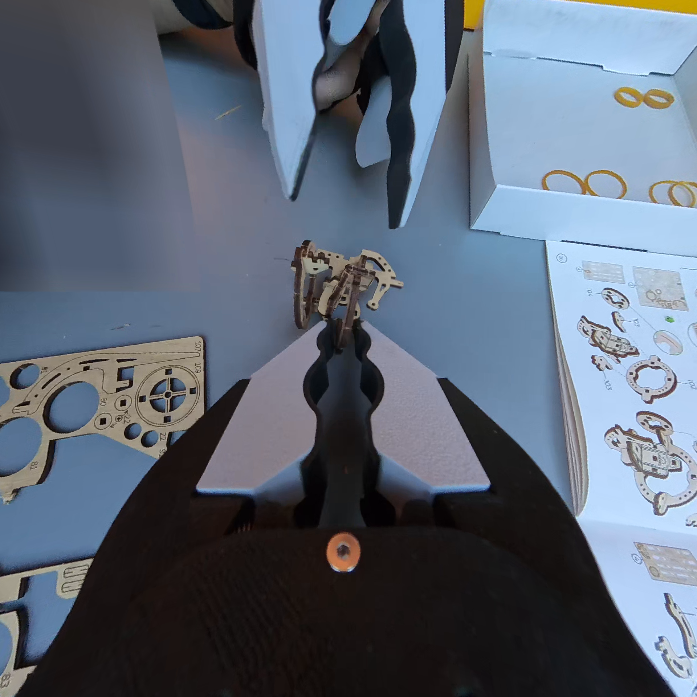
Operator: How far does pixel 506,217 lie from the point of view of this shot in m?
Robot: About 0.170 m from the camera.
Operator: How far away does the plywood sheet @ 105,399 sit from the point where this was shot in m?
Robot: Roughly 0.142 m.
Operator: Say the depth of the white box @ 565,219. [m]
Robot: Roughly 0.167 m.
Operator: Estimate the real-world distance between the white box @ 565,219 and the subassembly @ 339,286. [m]
Robot: Approximately 0.138 m.
Operator: How distant is the plywood sheet @ 105,399 from pixel 93,347 in m?
Robot: It comes to 0.032 m.
Operator: Now find how far pixel 406,15 is from pixel 317,289. [m]
Robot: I get 0.122 m.
Operator: which one is more distant pixel 317,289 or the subassembly @ 339,286
Robot: Pixel 317,289 is further.
Operator: Give me the direct distance from pixel 516,375 to pixel 266,352. [m]
Robot: Roughly 0.133 m in a straight line.
